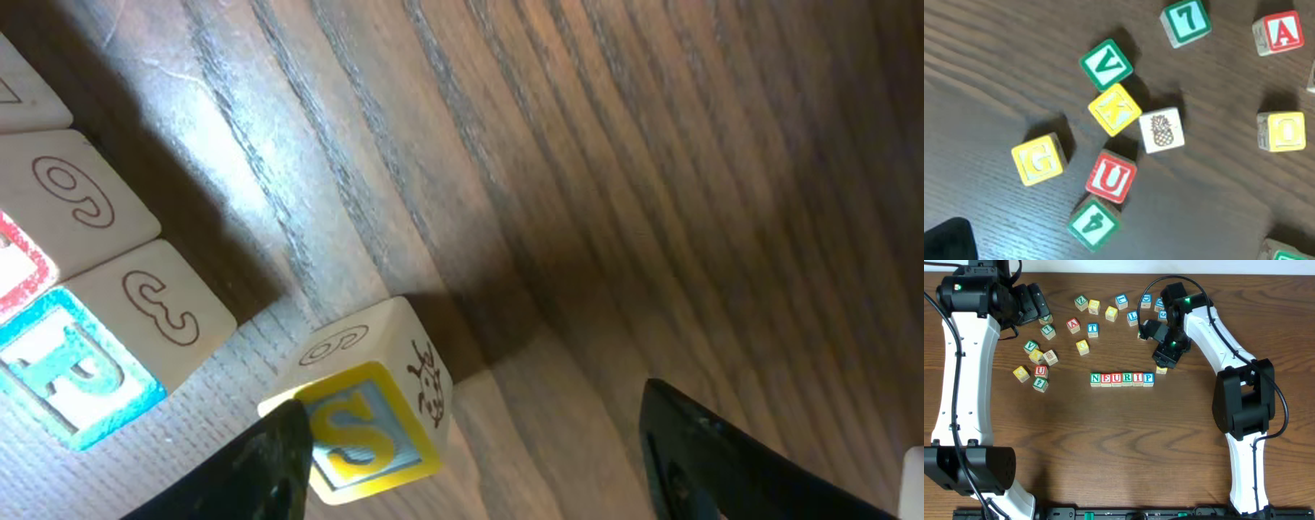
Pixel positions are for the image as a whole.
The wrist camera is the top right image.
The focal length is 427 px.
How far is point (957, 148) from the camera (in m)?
0.334
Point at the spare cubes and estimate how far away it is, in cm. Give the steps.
Location: (1280, 34)
Endpoints: (1255, 38), (1300, 28)
Size in the image = √((1300 − 1255)² + (38 − 28)²) = 46 px
Actual size ≈ 3.8 cm
Distance = focal length × actual size / size in the image = 427 × 3.8 / 46 = 35.3 cm
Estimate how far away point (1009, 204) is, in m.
0.338
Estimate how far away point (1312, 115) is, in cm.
37.3
